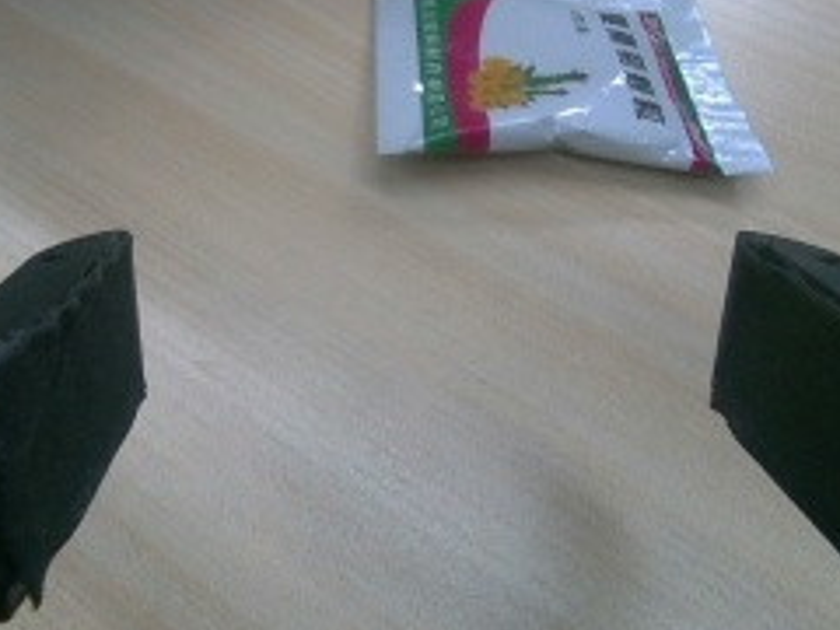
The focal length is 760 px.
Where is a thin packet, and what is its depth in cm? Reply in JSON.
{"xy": [523, 68], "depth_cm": 17.1}
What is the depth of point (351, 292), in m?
0.146
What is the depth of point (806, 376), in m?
0.076
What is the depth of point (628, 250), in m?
0.154
